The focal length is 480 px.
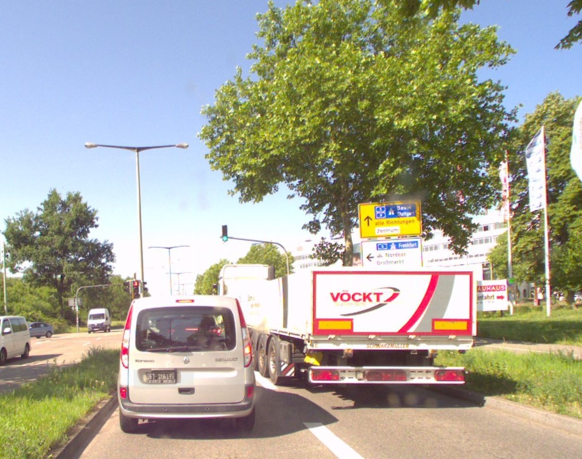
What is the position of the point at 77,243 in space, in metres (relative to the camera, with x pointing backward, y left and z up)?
(-66.11, 31.79, -1.47)

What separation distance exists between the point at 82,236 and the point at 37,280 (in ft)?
32.3

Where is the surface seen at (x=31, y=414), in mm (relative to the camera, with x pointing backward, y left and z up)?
(-5092, 3209, -2223)

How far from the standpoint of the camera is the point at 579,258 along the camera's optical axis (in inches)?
723

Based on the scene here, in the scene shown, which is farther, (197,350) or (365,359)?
(365,359)

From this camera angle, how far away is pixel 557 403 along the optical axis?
762 centimetres

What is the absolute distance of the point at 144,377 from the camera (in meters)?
5.37

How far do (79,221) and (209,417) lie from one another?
2865 inches

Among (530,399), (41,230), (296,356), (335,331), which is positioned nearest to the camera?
(335,331)

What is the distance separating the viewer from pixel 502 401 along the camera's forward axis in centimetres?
797

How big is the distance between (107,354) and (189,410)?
931 centimetres

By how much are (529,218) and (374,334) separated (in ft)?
181

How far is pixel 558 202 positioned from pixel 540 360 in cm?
5079

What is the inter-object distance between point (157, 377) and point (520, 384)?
19.9ft

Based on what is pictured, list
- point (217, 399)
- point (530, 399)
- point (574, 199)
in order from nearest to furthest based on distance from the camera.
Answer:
1. point (217, 399)
2. point (530, 399)
3. point (574, 199)

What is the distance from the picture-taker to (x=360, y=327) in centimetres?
785

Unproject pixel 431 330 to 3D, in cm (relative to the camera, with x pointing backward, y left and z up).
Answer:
(-775, -197, -153)

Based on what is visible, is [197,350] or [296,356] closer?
[197,350]

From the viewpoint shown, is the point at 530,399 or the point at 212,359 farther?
the point at 530,399

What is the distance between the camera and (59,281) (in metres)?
69.8

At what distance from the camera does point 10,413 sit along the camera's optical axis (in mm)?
5219

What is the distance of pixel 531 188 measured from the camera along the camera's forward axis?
3580 cm

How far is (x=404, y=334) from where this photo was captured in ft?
24.9
